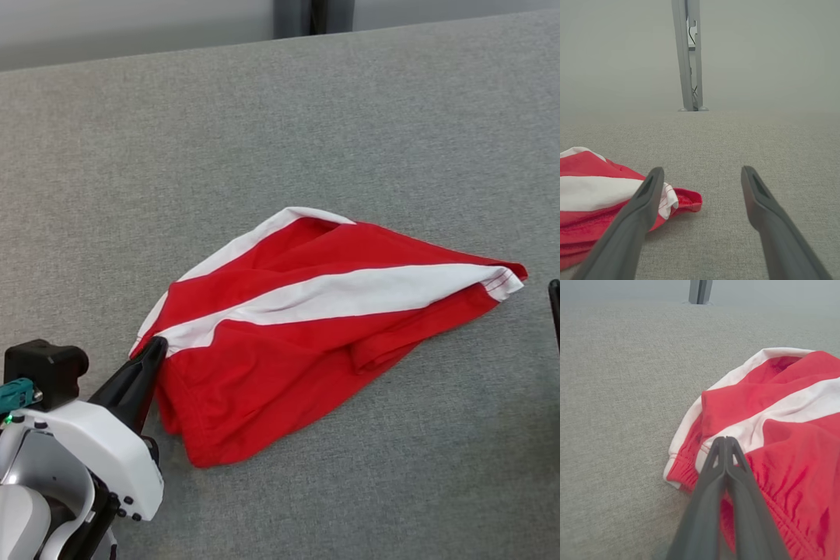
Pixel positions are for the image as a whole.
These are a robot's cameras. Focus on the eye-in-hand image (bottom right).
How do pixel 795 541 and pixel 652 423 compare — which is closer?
pixel 795 541

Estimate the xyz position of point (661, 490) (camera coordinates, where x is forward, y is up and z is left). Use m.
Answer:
(0.139, -0.050, 0.027)

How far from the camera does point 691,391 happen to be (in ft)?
0.64

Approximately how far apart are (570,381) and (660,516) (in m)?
0.14

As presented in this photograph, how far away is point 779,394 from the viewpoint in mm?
167

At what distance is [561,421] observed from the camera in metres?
0.16

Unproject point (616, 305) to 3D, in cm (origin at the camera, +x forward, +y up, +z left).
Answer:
(28.5, 15.8, 11.4)

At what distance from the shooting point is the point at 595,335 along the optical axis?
0.23m

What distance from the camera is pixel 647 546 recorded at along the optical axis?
0.12 m

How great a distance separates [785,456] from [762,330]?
0.881ft

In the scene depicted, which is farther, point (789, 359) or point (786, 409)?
point (789, 359)

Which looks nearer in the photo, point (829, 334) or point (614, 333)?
point (614, 333)

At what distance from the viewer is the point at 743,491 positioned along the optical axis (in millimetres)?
68

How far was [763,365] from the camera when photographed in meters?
0.21

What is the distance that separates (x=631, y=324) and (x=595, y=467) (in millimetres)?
190

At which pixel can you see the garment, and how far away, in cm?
[811,409], 16.2 cm

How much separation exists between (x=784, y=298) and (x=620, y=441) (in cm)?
80.8

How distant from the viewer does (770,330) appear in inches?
12.36
